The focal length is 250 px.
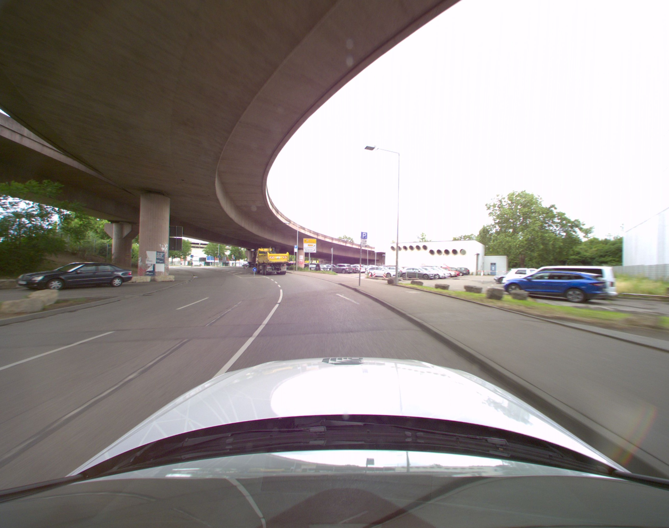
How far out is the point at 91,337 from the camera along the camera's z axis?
5.54 meters

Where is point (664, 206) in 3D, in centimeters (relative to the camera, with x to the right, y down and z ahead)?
(3553, -601, 2737)

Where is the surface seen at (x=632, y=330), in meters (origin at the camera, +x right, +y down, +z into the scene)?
(5.80, 1.32, 4.95)

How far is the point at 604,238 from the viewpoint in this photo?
6257 cm

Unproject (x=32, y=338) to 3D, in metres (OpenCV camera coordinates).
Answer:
(-6.86, 1.67, 5.61)

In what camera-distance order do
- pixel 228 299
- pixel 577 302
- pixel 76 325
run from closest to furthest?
pixel 76 325 < pixel 228 299 < pixel 577 302

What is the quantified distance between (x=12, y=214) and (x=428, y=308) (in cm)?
2522

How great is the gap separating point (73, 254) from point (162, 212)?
17821 mm

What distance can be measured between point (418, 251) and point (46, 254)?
53.1 m

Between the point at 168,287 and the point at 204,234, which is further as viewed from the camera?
the point at 204,234

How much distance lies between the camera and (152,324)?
6.78 metres

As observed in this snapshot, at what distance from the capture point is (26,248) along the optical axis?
16996 mm

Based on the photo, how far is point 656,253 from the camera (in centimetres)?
2946

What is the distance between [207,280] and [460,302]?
2214cm

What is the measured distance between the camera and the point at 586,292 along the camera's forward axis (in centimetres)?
1262

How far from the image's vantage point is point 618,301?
13.8 m

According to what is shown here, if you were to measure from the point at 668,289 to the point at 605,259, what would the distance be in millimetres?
62244

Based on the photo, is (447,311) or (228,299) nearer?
(447,311)

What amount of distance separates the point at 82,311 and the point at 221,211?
1817cm

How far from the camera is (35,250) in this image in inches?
687

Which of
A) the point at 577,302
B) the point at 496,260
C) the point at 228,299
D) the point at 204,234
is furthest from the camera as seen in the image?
the point at 496,260

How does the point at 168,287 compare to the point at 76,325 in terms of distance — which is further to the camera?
the point at 168,287

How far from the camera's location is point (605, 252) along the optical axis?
194 feet
